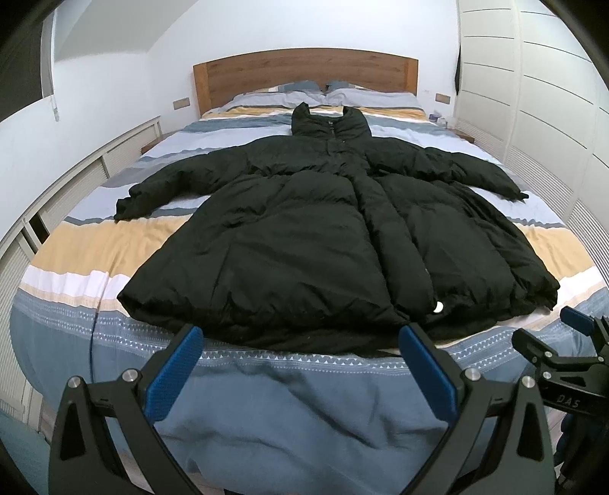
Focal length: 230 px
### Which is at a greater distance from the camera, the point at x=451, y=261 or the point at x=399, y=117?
The point at x=399, y=117.

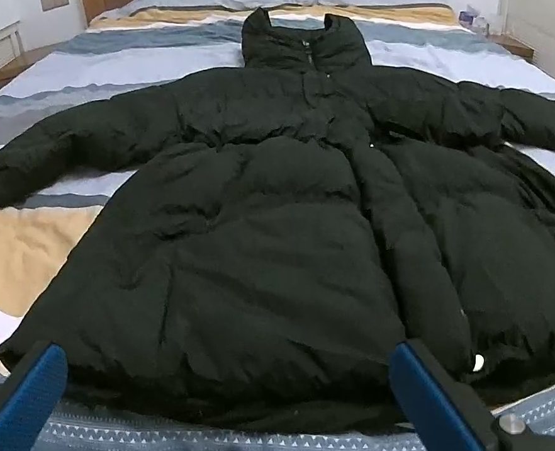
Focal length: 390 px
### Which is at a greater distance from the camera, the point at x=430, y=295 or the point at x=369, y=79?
The point at x=369, y=79.

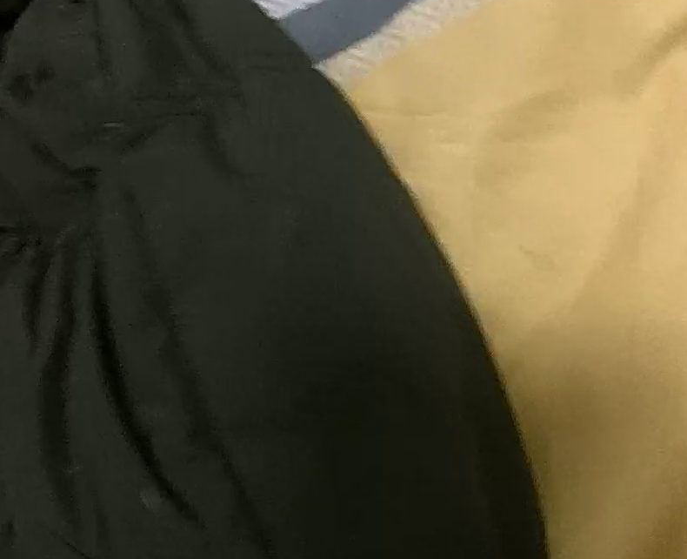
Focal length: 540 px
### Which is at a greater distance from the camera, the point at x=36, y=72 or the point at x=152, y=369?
The point at x=36, y=72.

